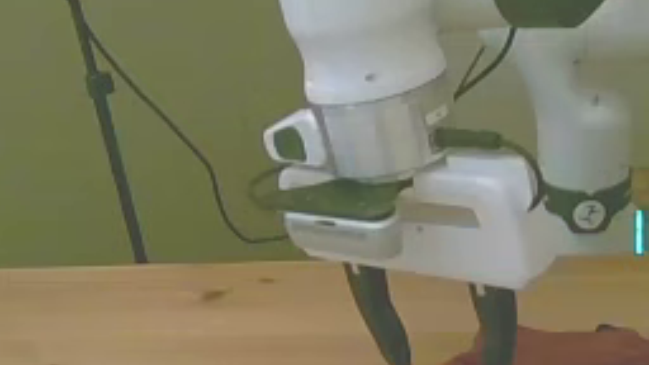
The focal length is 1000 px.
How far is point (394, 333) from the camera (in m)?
0.733
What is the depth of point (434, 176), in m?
0.599
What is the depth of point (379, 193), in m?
0.617
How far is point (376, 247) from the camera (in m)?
0.665
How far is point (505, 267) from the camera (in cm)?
60.3
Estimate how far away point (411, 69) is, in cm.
57.3
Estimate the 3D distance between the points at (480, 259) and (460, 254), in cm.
1.5
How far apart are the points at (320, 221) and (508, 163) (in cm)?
16.3
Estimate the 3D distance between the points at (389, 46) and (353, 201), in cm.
12.5
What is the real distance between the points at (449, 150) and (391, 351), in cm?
18.6
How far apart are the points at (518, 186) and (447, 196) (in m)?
0.045
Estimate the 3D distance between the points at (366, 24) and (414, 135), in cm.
7.1
